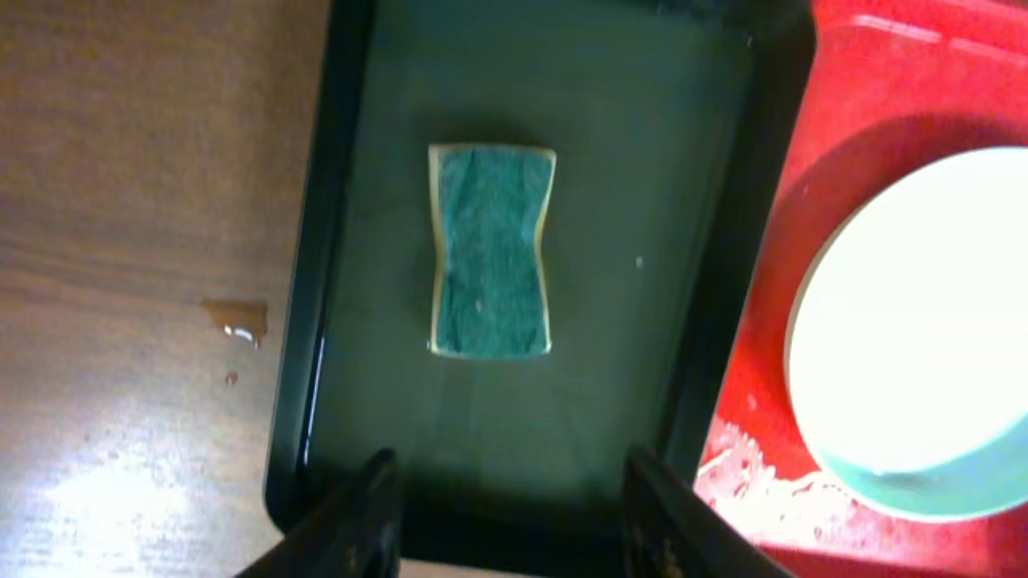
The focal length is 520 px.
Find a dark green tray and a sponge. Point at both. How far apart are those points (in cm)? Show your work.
Dark green tray: pixel (644, 161), depth: about 24.6 cm
Sponge: pixel (492, 251), depth: about 22.4 cm
Difference in the image plane: about 8.4 cm
Depth difference = 24.6 - 22.4 = 2.2 cm
Total distance = sqrt(difference in the image plane^2 + depth difference^2) = sqrt(8.4^2 + 2.2^2) = 8.7 cm
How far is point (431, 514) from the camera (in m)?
0.266
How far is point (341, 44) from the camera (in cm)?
20.5
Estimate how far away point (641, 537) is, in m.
0.082
